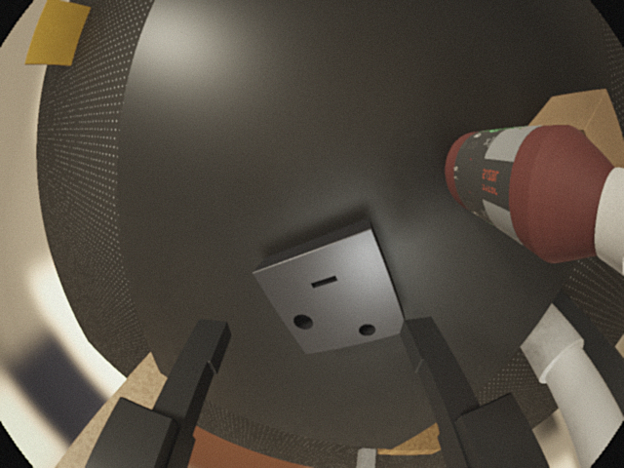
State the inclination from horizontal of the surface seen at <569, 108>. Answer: 90°
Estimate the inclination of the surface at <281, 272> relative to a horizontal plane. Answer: 0°
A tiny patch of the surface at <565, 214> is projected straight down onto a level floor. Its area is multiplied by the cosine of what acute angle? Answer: 59°
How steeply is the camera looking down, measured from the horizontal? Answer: 67°
